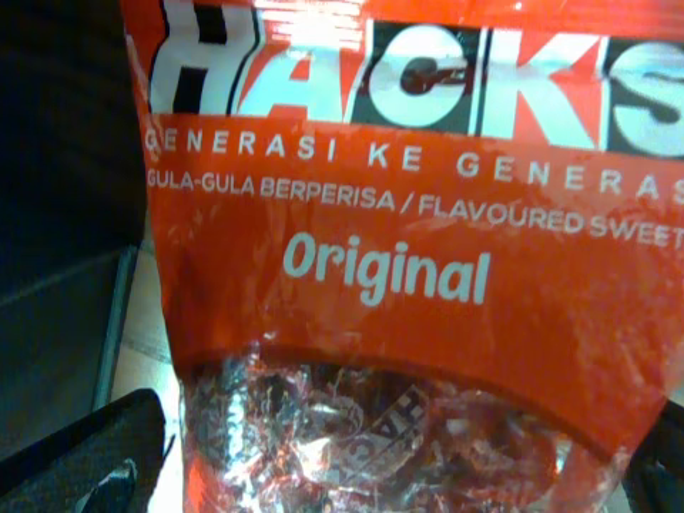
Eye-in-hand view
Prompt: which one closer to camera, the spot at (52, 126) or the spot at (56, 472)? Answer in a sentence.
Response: The spot at (56, 472) is closest.

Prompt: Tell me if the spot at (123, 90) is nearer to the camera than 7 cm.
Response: No

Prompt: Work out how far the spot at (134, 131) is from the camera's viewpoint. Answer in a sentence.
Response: It's 10.0 cm away.

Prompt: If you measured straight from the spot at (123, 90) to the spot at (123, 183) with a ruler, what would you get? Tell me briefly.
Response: Just about 1.9 cm.

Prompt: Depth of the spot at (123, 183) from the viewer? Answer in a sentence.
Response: The camera is 10.4 cm from the spot at (123, 183).

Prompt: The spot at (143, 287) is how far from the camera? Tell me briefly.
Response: Roughly 11.1 cm.

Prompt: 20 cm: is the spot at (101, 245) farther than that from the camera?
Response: No

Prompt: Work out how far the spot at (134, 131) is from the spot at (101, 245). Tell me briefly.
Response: approx 2.5 cm

